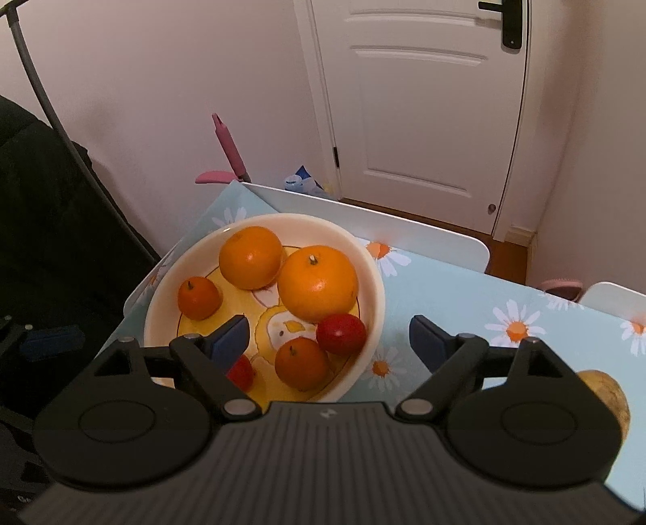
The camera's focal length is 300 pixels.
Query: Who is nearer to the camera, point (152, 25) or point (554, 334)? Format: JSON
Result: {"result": "point (554, 334)"}
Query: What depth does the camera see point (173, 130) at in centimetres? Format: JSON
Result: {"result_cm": 69.4}
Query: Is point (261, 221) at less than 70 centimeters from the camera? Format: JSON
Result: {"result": true}
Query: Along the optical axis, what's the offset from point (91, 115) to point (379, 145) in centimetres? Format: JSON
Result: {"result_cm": 76.4}
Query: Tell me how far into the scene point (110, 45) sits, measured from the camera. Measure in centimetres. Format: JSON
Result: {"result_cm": 43.0}
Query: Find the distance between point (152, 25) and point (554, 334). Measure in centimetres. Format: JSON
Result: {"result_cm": 93.6}
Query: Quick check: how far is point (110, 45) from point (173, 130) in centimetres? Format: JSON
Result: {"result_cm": 31.2}
